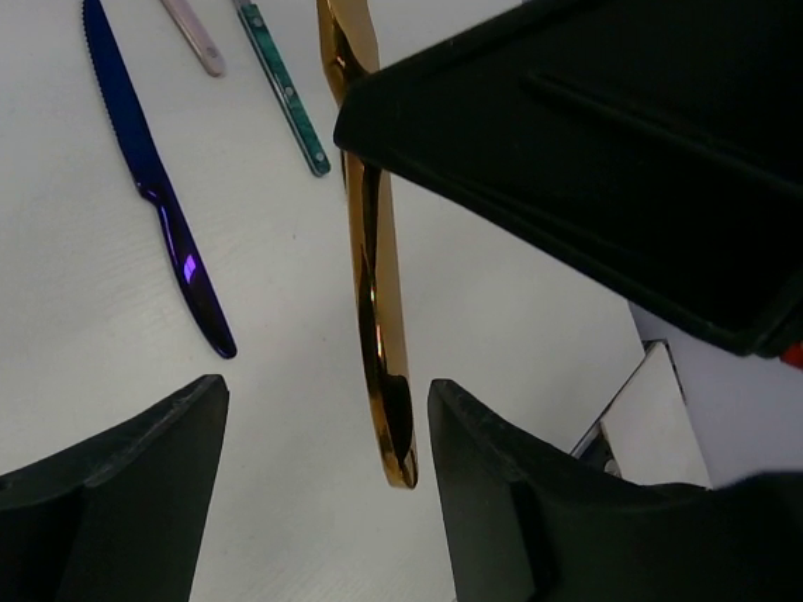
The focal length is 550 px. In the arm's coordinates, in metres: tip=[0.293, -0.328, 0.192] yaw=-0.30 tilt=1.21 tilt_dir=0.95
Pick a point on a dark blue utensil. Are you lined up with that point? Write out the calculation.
Dark blue utensil: pixel (123, 106)
Spot straight below the gripper: (327, 389)
Error right in the image ≈ -0.018 m
Error up in the image ≈ 0.161 m
Image right, in the arm's axes = (cos(yaw), sin(yaw)) = (cos(-0.30), sin(-0.30)) = (0.955, -0.296)
Image up, in the arm's axes = (-sin(yaw), cos(yaw)) = (0.296, 0.955)
Move = error right × image right + error up × image up = -0.018 × (0.955, -0.296) + 0.161 × (0.296, 0.955) = (0.030, 0.159) m
Target = tip + move = (0.293, -0.328) + (0.030, 0.159) = (0.323, -0.169) m
Length of the move = √(0.030² + 0.159²) = 0.162 m
Lined up (within 0.02 m)? 0.162 ≥ 0.02, so no
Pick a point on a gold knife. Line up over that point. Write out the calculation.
Gold knife: pixel (345, 21)
Spot straight below the gripper: (327, 389)
Error right in the image ≈ -0.036 m, after correcting for the viewing angle (in raw pixels, the point is right of the landing spot)
Error up in the image ≈ 0.062 m
Image right, in the arm's axes = (cos(yaw), sin(yaw)) = (cos(-0.30), sin(-0.30)) = (0.955, -0.296)
Image up, in the arm's axes = (-sin(yaw), cos(yaw)) = (0.296, 0.955)
Move = error right × image right + error up × image up = -0.036 × (0.955, -0.296) + 0.062 × (0.296, 0.955) = (-0.016, 0.070) m
Target = tip + move = (0.293, -0.328) + (-0.016, 0.070) = (0.277, -0.258) m
Length of the move = √((-0.016)² + 0.070²) = 0.072 m
Lined up before moving (within 0.02 m)? 0.072 ≥ 0.02, so no
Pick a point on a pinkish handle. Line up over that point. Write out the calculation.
Pinkish handle: pixel (191, 30)
Spot straight below the gripper: (327, 389)
Error right in the image ≈ 0.013 m, after correcting for the viewing angle (in raw pixels, the point is left of the landing spot)
Error up in the image ≈ 0.221 m
Image right, in the arm's axes = (cos(yaw), sin(yaw)) = (cos(-0.30), sin(-0.30)) = (0.955, -0.296)
Image up, in the arm's axes = (-sin(yaw), cos(yaw)) = (0.296, 0.955)
Move = error right × image right + error up × image up = 0.013 × (0.955, -0.296) + 0.221 × (0.296, 0.955) = (0.078, 0.207) m
Target = tip + move = (0.293, -0.328) + (0.078, 0.207) = (0.371, -0.121) m
Length of the move = √(0.078² + 0.207²) = 0.221 m
Lined up before moving (within 0.02 m)? 0.221 ≥ 0.02, so no
